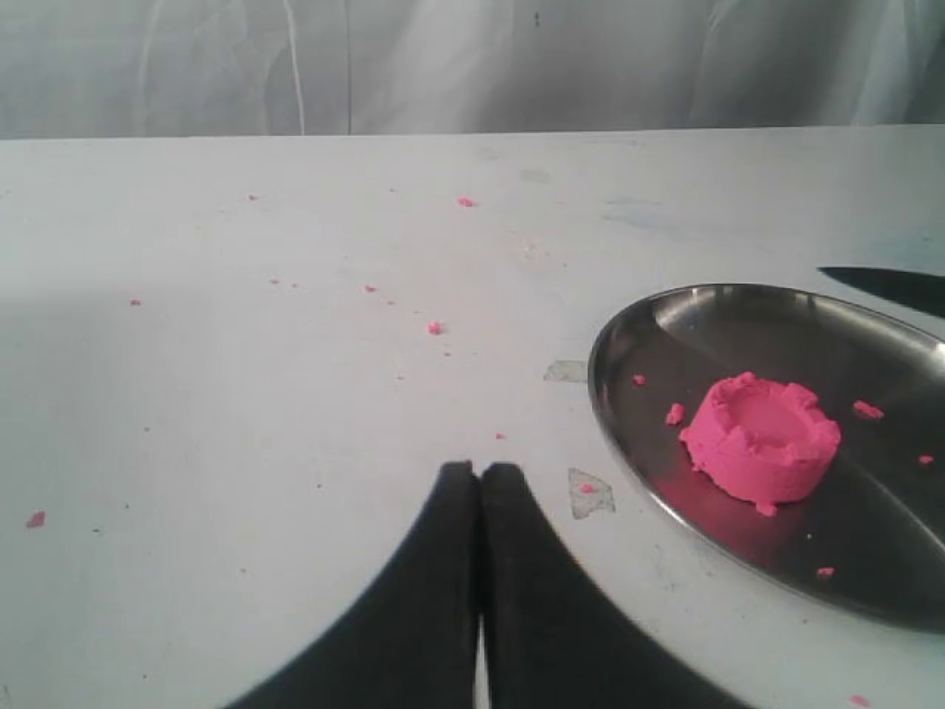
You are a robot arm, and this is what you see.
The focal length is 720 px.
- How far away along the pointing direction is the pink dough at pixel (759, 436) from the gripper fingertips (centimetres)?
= 20.5
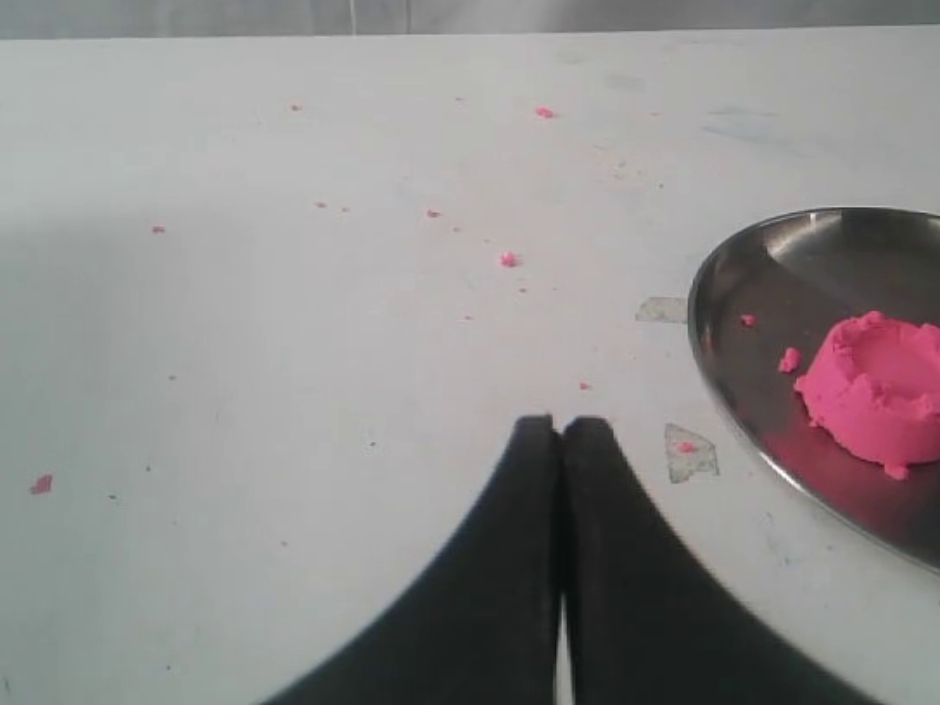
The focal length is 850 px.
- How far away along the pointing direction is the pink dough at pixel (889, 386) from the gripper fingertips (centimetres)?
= 20.6
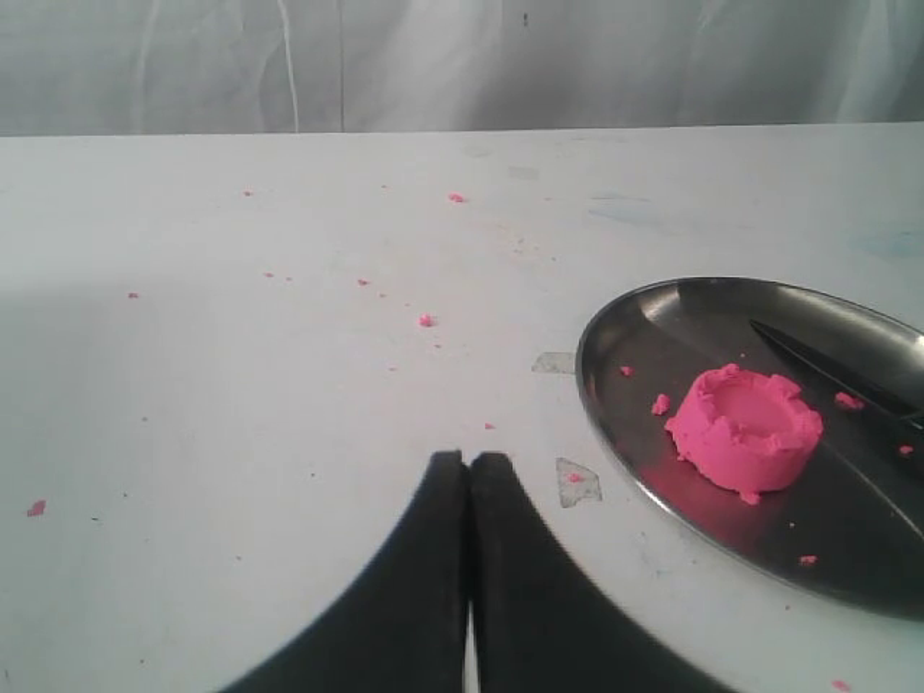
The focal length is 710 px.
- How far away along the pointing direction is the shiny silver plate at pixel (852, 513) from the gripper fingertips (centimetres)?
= 18.8
